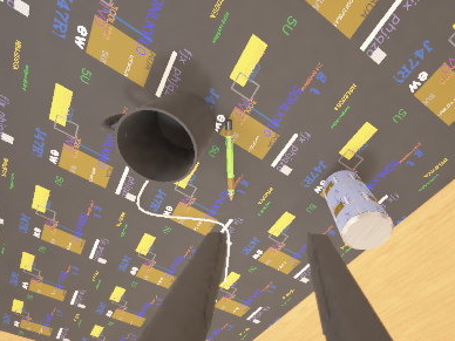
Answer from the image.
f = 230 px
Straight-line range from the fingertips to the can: 0.25 meters.
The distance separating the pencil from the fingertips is 0.30 meters.
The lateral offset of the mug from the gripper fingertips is 0.16 meters left.
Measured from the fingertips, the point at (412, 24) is 0.36 meters away.
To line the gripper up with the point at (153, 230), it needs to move 0.23 meters left.
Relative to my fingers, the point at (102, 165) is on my left.
